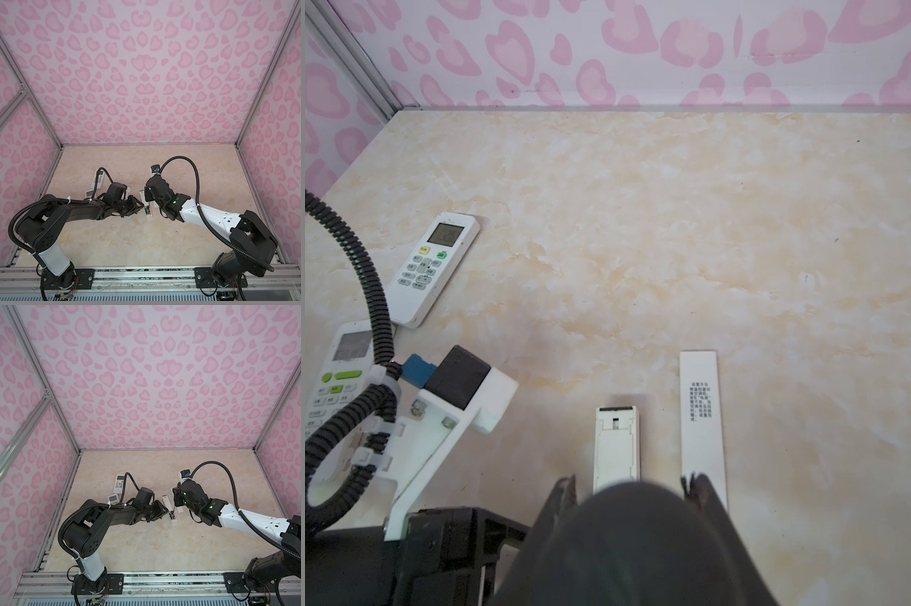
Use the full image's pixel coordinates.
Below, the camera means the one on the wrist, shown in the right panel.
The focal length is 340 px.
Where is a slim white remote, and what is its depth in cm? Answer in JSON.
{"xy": [617, 446], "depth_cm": 23.3}
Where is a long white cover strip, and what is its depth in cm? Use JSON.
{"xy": [702, 420], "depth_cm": 24.7}
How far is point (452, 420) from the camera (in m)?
0.190
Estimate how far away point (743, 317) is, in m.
0.283
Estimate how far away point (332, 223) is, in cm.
19.8
